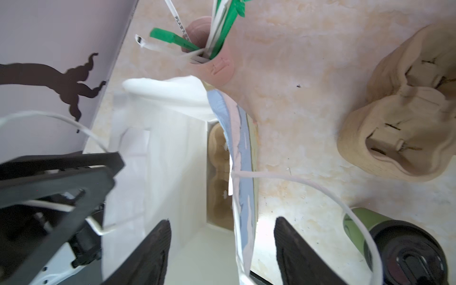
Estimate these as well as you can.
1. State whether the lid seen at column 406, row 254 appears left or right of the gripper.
Right.
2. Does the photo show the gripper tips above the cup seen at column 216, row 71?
No.
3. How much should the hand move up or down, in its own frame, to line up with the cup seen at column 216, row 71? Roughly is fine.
Up: 5 cm.
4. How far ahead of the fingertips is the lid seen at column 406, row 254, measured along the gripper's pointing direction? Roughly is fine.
Roughly 6 cm.
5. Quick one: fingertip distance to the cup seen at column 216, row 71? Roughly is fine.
Roughly 30 cm.
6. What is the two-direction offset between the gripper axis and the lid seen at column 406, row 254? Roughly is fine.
Right: 25 cm; down: 14 cm.
